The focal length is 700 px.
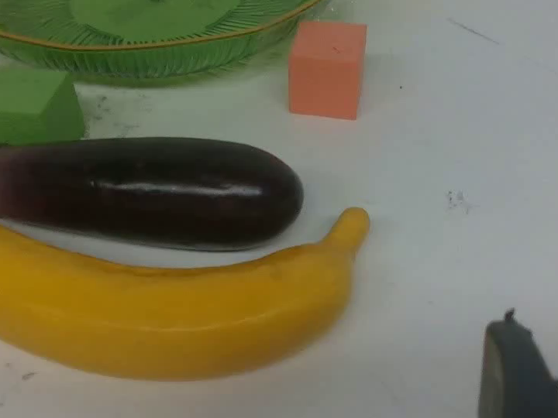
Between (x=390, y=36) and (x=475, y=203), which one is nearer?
(x=475, y=203)

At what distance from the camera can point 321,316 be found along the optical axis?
0.793ft

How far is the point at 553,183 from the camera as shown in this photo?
321mm

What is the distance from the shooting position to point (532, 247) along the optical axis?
0.294m

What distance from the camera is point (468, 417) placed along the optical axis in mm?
238

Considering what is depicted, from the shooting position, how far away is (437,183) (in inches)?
12.70

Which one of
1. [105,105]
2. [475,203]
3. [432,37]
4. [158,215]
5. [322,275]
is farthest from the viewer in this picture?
[432,37]

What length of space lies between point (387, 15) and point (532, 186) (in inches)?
6.38

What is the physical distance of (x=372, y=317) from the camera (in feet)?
0.885

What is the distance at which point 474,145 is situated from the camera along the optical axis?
13.45 inches

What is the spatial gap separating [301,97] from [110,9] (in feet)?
0.525

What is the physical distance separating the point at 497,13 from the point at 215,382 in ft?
0.985

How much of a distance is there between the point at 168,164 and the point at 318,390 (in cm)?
10.2

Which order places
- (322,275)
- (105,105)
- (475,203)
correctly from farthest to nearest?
(105,105) → (475,203) → (322,275)

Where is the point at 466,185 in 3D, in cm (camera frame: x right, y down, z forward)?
(8.7, -1.1, 32.1)

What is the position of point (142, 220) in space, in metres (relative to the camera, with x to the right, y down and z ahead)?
(-0.053, 0.004, 0.277)

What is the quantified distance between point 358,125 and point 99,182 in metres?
0.138

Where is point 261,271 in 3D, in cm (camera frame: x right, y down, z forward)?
(-0.6, 2.2, 24.5)

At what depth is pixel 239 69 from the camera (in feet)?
1.279

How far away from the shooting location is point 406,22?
0.424 m

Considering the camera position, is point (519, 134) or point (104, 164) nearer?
point (104, 164)

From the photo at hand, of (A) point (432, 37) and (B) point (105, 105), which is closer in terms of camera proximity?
(B) point (105, 105)

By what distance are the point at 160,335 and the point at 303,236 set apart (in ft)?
0.300
